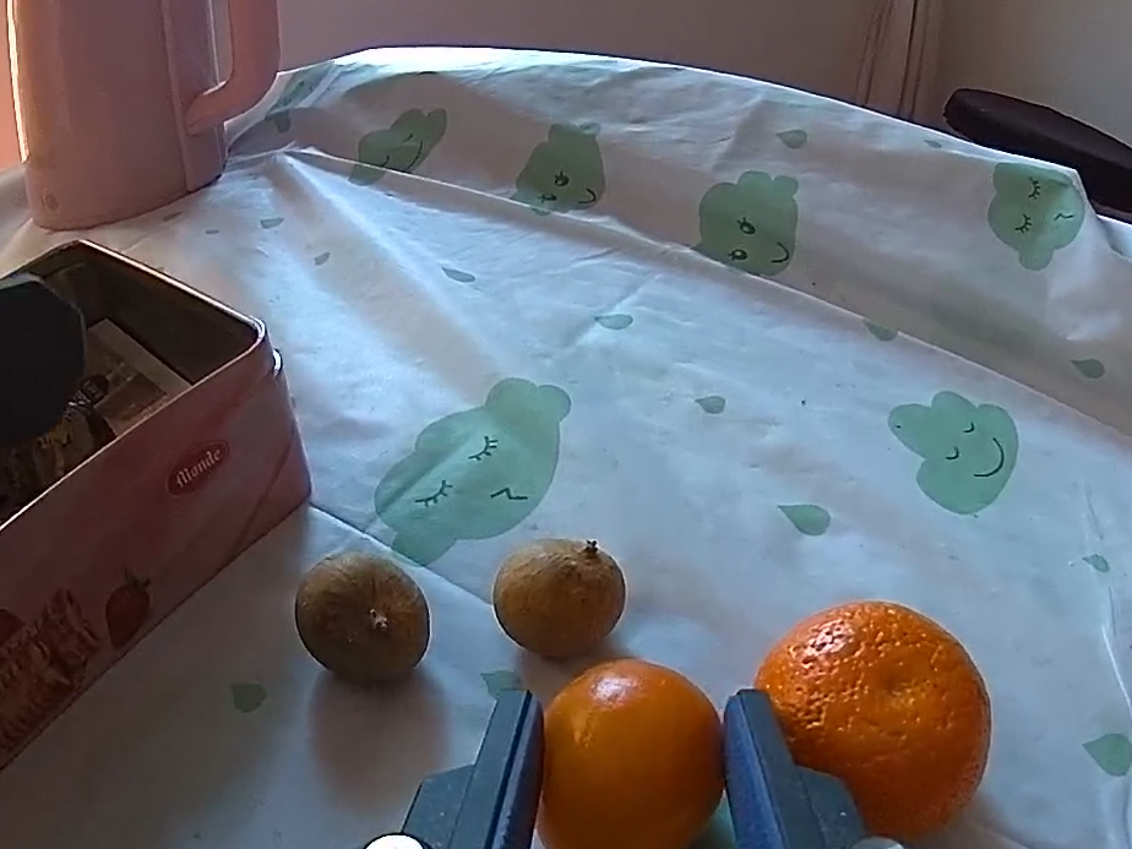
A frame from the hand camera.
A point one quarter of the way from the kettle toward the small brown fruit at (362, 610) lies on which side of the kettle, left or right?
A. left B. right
B
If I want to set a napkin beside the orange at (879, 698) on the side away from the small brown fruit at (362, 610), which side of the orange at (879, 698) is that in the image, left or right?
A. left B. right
B
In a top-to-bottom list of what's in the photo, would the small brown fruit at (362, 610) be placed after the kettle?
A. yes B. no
A
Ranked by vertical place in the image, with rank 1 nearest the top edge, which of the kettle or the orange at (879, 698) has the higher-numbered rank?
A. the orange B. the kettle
A
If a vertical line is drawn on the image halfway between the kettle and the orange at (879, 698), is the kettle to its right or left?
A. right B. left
B
